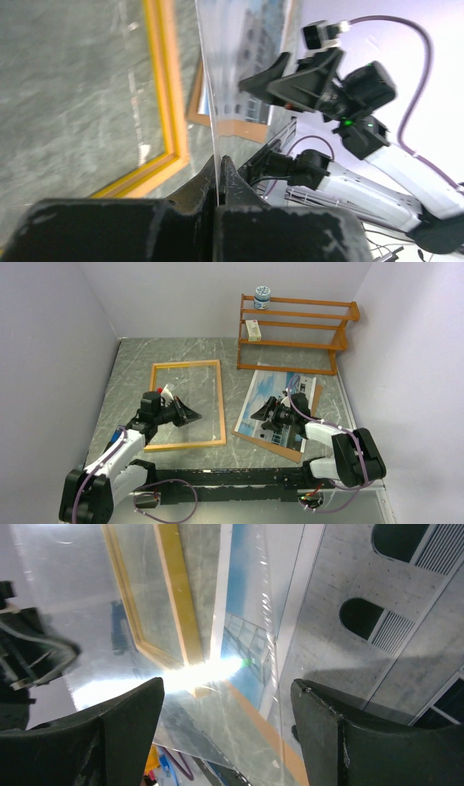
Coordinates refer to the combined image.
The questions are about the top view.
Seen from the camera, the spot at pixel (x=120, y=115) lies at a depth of 22 centimetres.
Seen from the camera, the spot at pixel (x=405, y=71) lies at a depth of 64 centimetres.
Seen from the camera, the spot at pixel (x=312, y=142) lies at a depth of 84 centimetres.
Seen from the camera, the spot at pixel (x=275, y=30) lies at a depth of 52 centimetres.
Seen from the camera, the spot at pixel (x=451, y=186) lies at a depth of 41 centimetres.
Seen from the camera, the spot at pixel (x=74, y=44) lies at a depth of 18 centimetres.
